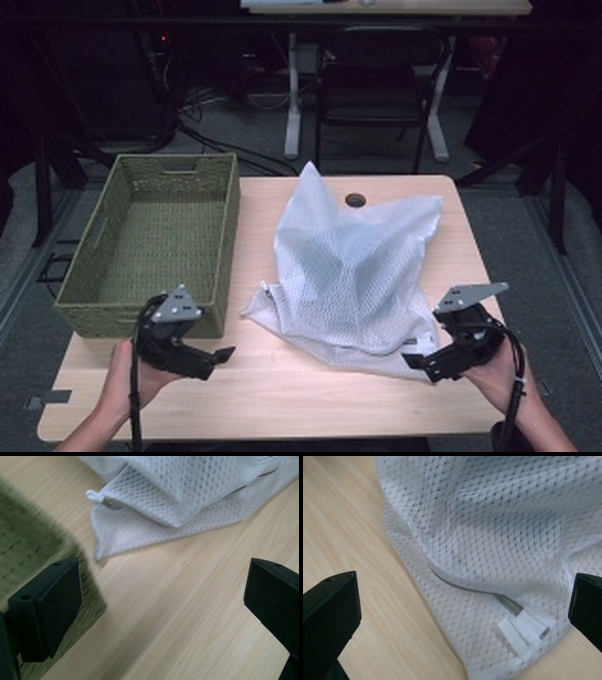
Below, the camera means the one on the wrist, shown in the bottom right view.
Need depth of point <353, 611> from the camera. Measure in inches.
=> About 3.2 in.
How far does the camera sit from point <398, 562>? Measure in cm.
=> Roughly 23.2 cm from the viewpoint.
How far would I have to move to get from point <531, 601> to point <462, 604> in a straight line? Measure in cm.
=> 6.4 cm
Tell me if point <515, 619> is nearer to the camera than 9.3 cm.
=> no
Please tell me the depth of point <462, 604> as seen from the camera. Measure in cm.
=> Around 21.0 cm.
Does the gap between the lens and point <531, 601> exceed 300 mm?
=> no
